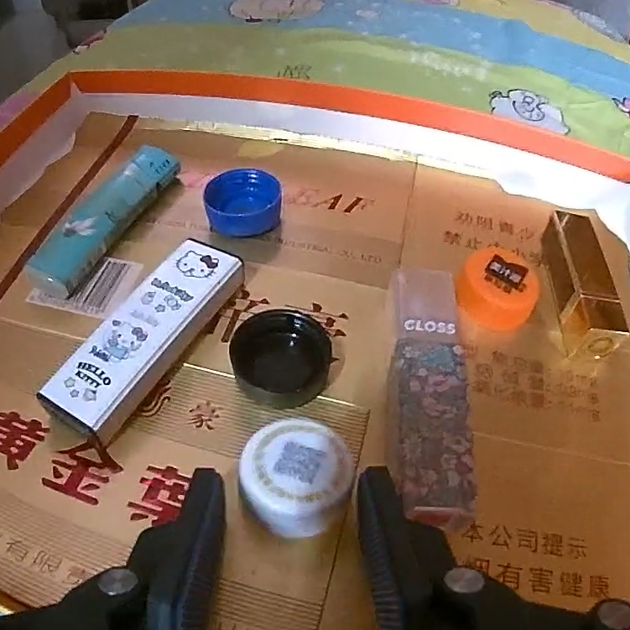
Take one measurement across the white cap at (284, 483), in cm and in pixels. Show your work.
True size: about 2.7 cm
Edges: (251, 506), (344, 444)
Apparent size = sqrt((344 - 251)^2 + (506 - 444)^2) = 112 px
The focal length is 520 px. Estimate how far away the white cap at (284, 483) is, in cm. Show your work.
Distance = focal length * true size / apparent size = 520 * 2.7 / 112 = 12.5 cm
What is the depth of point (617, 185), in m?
0.198
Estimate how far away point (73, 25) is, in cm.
151.6
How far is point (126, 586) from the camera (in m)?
0.076
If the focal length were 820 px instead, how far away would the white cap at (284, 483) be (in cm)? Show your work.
Distance = focal length * true size / apparent size = 820 * 2.7 / 112 = 19.8 cm
